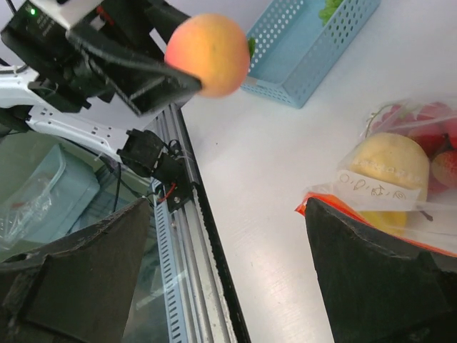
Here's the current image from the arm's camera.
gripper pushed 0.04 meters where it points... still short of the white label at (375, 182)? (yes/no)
yes
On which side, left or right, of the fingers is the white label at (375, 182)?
right
